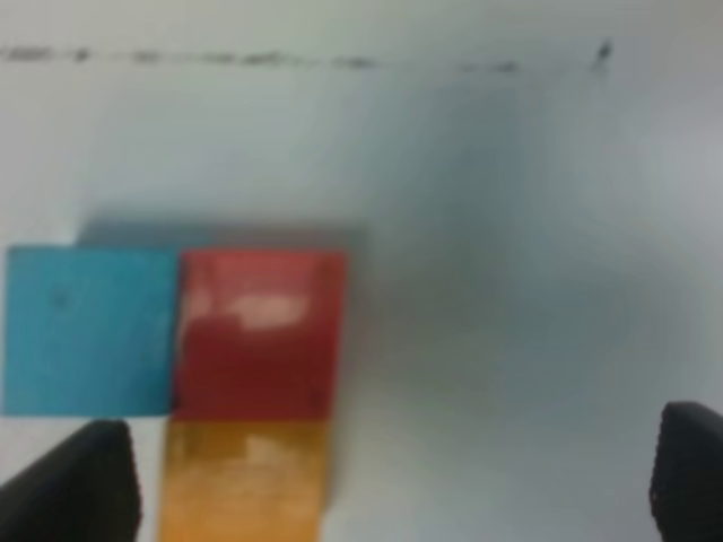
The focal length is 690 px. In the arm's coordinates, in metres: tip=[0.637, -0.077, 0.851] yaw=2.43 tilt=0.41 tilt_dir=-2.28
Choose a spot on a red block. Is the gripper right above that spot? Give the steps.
Red block: at (260, 324)
Going straight down, the gripper lands at: (362, 371)
Error right in the image ≈ -0.028 m
Error up in the image ≈ 0.016 m
Image right, in the arm's axes = (cos(yaw), sin(yaw)) = (cos(2.43), sin(2.43)) = (-0.757, 0.653)
Image up, in the arm's axes = (-sin(yaw), cos(yaw)) = (-0.653, -0.757)
Move = error right × image right + error up × image up = -0.028 × (-0.757, 0.653) + 0.016 × (-0.653, -0.757) = (0.011, -0.030) m
Goal = tip + move = (0.637, -0.077) + (0.011, -0.030) = (0.648, -0.107) m
Length of the move = √(0.011² + (-0.030)²) = 0.032 m
Lined up (within 0.02 m)? 0.032 ≥ 0.02, so no
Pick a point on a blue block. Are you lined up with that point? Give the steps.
Blue block: at (92, 311)
Going straight down, the gripper lands at: (362, 371)
Error right in the image ≈ -0.069 m
Error up in the image ≈ 0.020 m
Image right, in the arm's axes = (cos(yaw), sin(yaw)) = (cos(2.43), sin(2.43)) = (-0.757, 0.653)
Image up, in the arm's axes = (-sin(yaw), cos(yaw)) = (-0.653, -0.757)
Move = error right × image right + error up × image up = -0.069 × (-0.757, 0.653) + 0.020 × (-0.653, -0.757) = (0.039, -0.060) m
Goal = tip + move = (0.637, -0.077) + (0.039, -0.060) = (0.676, -0.137) m
Length of the move = √(0.039² + (-0.060)²) = 0.072 m
Lined up (within 0.02 m)? 0.072 ≥ 0.02, so no
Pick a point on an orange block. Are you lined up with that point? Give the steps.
Orange block: at (244, 480)
Going straight down, the gripper lands at: (362, 371)
Error right in the image ≈ -0.032 m
Error up in the image ≈ -0.025 m
Image right, in the arm's axes = (cos(yaw), sin(yaw)) = (cos(2.43), sin(2.43)) = (-0.757, 0.653)
Image up, in the arm's axes = (-sin(yaw), cos(yaw)) = (-0.653, -0.757)
Move = error right × image right + error up × image up = -0.032 × (-0.757, 0.653) + (-0.025) × (-0.653, -0.757) = (0.041, -0.002) m
Goal = tip + move = (0.637, -0.077) + (0.041, -0.002) = (0.678, -0.079) m
Length of the move = √(0.041² + (-0.002)²) = 0.041 m
Lined up (within 0.02 m)? 0.041 ≥ 0.02, so no
